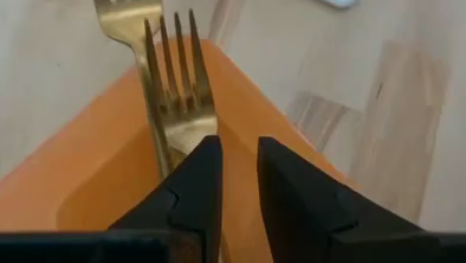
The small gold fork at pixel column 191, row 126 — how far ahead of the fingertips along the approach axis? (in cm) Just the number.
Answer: 4.5
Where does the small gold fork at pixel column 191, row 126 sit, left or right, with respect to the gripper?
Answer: left
